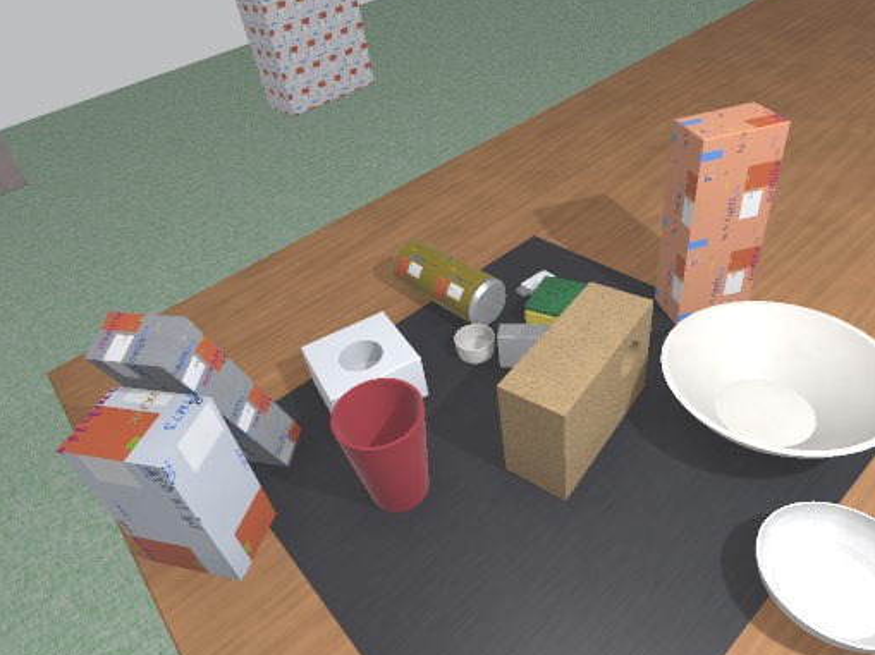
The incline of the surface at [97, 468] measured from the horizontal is 90 degrees.
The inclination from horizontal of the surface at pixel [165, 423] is 0 degrees.
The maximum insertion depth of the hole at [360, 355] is 27 millimeters.
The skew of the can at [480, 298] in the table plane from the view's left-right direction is 48 degrees.
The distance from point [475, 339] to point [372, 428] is 174 millimeters.
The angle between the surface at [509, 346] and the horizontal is 89 degrees.
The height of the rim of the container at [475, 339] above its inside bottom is 17 millimeters.
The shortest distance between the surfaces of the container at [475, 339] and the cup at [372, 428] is 121 millimeters.
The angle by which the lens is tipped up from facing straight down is 50 degrees.
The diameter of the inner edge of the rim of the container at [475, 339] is 37 millimeters.
